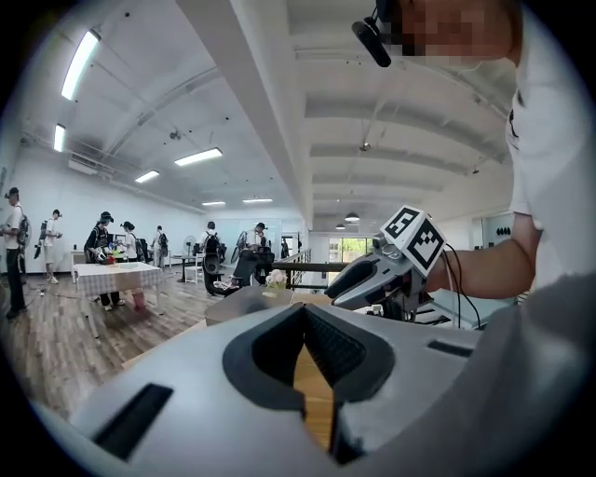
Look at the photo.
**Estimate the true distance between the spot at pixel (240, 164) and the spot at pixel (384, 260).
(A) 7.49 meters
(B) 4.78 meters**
(B) 4.78 meters

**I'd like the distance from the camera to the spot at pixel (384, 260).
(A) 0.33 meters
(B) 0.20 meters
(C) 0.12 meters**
(B) 0.20 meters

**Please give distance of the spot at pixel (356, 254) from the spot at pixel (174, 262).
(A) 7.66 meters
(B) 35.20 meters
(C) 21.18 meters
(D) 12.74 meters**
(A) 7.66 meters

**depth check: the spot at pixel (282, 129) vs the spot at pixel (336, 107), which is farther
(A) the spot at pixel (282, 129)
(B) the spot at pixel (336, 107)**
(B) the spot at pixel (336, 107)

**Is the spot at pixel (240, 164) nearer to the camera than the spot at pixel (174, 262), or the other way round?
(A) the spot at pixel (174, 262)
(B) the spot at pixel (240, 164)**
(B) the spot at pixel (240, 164)

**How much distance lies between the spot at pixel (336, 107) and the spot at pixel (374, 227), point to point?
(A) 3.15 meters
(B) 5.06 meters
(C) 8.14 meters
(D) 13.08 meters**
(B) 5.06 meters

